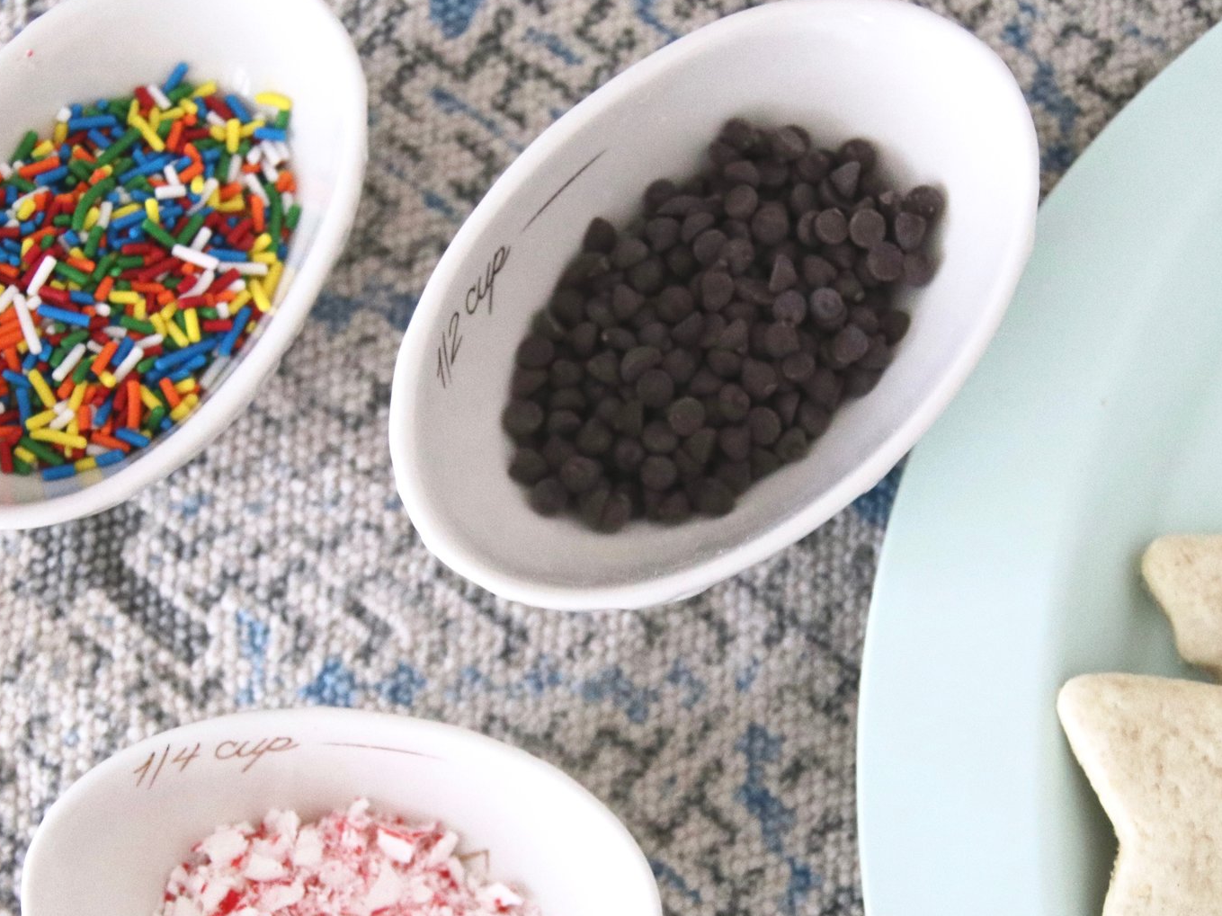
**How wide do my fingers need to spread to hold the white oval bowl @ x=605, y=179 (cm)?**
7.9cm

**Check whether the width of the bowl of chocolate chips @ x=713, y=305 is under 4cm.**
no

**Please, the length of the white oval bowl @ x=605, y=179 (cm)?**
12.2cm

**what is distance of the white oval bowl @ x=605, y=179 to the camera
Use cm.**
35.4cm

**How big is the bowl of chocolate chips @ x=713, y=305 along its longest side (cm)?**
12.4cm

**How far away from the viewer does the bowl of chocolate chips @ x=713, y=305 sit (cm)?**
34.8cm

